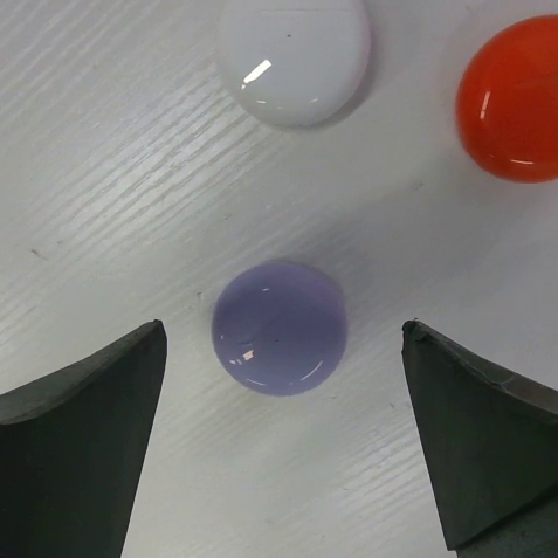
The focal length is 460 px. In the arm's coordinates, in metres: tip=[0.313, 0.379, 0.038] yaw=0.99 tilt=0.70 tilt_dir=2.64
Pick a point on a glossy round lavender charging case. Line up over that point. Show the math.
Glossy round lavender charging case: at (279, 326)
Spot straight below the gripper: (284, 323)
Error right in the image ~ -0.002 m
Error up in the image ~ -0.001 m
Image right, in the arm's axes = (cos(yaw), sin(yaw)) = (cos(0.99), sin(0.99)) = (0.549, 0.836)
Image up, in the arm's axes = (-sin(yaw), cos(yaw)) = (-0.836, 0.549)
Move = error right * image right + error up * image up = -0.002 * (0.549, 0.836) + (-0.001) * (-0.836, 0.549) = (0.000, -0.002) m
Goal = tip + move = (0.313, 0.379) + (0.000, -0.002) = (0.313, 0.377) m
Length of the move = sqrt(0.000**2 + (-0.002)**2) = 0.002 m
Lined up before the move (within 0.02 m)? 0.002 < 0.02, so yes
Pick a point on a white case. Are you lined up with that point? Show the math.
White case: at (293, 55)
Spot straight below the gripper: (284, 323)
Error right in the image ~ 0.003 m
Error up in the image ~ 0.085 m
Image right, in the arm's axes = (cos(yaw), sin(yaw)) = (cos(0.99), sin(0.99)) = (0.549, 0.836)
Image up, in the arm's axes = (-sin(yaw), cos(yaw)) = (-0.836, 0.549)
Move = error right * image right + error up * image up = 0.003 * (0.549, 0.836) + 0.085 * (-0.836, 0.549) = (-0.069, 0.049) m
Goal = tip + move = (0.313, 0.379) + (-0.069, 0.049) = (0.244, 0.428) m
Length of the move = sqrt((-0.069)**2 + 0.049**2) = 0.085 m
Lined up (within 0.02 m)? 0.085 >= 0.02, so no
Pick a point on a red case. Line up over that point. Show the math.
Red case: at (541, 96)
Spot straight below the gripper: (284, 323)
Error right in the image ~ 0.077 m
Error up in the image ~ 0.072 m
Image right, in the arm's axes = (cos(yaw), sin(yaw)) = (cos(0.99), sin(0.99)) = (0.549, 0.836)
Image up, in the arm's axes = (-sin(yaw), cos(yaw)) = (-0.836, 0.549)
Move = error right * image right + error up * image up = 0.077 * (0.549, 0.836) + 0.072 * (-0.836, 0.549) = (-0.018, 0.104) m
Goal = tip + move = (0.313, 0.379) + (-0.018, 0.104) = (0.295, 0.483) m
Length of the move = sqrt((-0.018)**2 + 0.104**2) = 0.106 m
Lined up before the move (within 0.02 m)? 0.106 >= 0.02, so no
